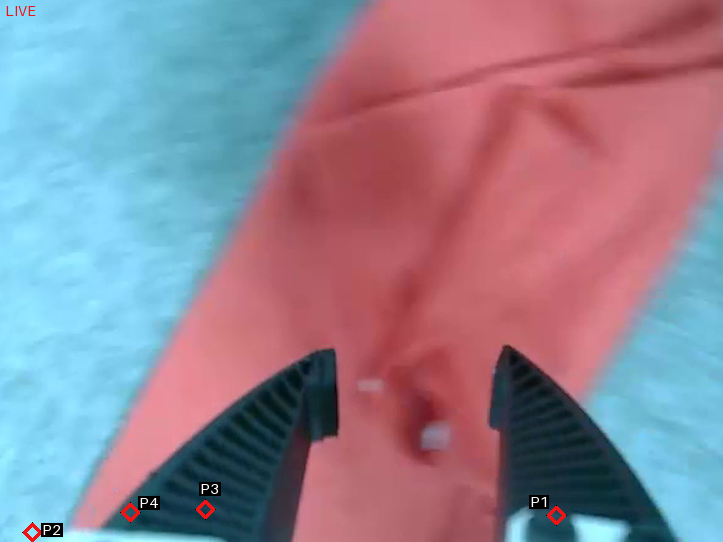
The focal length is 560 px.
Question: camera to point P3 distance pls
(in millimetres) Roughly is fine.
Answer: 84 millimeters.

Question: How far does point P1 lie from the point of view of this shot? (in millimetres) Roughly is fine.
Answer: 80 millimeters.

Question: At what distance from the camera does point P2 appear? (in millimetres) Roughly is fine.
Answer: 222 millimeters.

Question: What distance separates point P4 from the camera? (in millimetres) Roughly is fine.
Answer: 82 millimeters.

